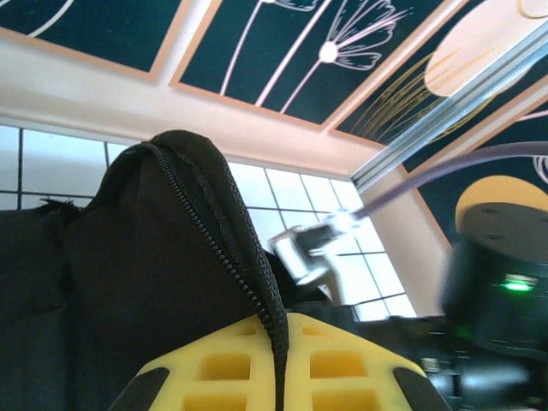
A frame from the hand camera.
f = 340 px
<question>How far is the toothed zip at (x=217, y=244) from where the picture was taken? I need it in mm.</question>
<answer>98</answer>
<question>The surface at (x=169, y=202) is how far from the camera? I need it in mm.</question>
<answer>123</answer>
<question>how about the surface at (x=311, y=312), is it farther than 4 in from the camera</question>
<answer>yes</answer>
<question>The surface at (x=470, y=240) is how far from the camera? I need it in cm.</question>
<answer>16.5</answer>
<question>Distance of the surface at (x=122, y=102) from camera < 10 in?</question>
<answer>no</answer>
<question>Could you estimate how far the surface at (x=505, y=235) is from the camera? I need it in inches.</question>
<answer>6.4</answer>
